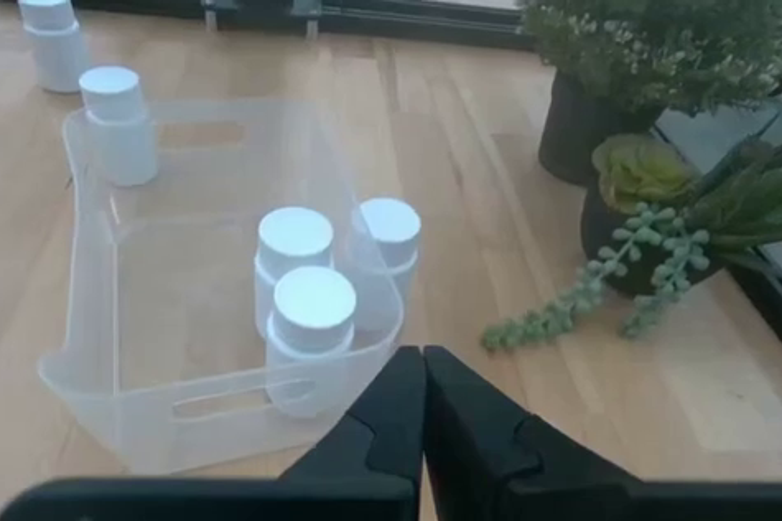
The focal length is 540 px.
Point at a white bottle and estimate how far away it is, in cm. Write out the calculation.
Pixel: (51, 27)
Edge pixels: (31, 50), (81, 37)
Apparent size = √((81 - 31)² + (50 - 37)²) = 52 px
Real size ≈ 3.9 cm
Depth = focal length · real size / apparent size = 540 · 3.9 / 52 = 40.5 cm
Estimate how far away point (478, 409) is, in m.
0.078
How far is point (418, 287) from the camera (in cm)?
34.7
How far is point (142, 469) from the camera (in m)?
0.232
